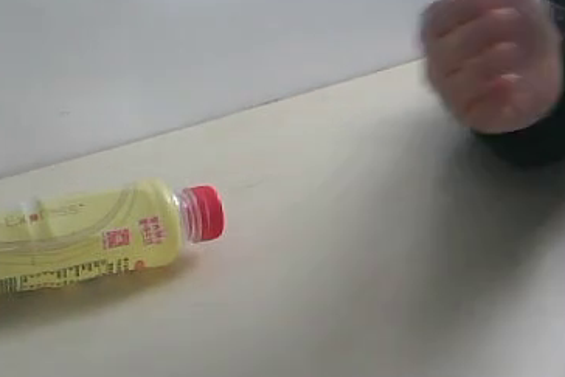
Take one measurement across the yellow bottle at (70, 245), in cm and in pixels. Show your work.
Physical span ≈ 5.6 cm
Edges: (61, 197), (77, 282)
Apparent span = √((77 − 61)² + (282 − 197)²) = 86 px
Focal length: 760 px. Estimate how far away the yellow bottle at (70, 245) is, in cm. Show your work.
Depth = focal length × physical span ÷ apparent span = 760 × 5.6 ÷ 86 = 49.5 cm
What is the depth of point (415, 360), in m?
0.47
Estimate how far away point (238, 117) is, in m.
0.81
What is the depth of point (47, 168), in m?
0.68
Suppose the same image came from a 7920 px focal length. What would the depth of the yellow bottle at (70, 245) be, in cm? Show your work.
Depth = focal length × physical span ÷ apparent span = 7920 × 5.6 ÷ 86 = 515.7 cm
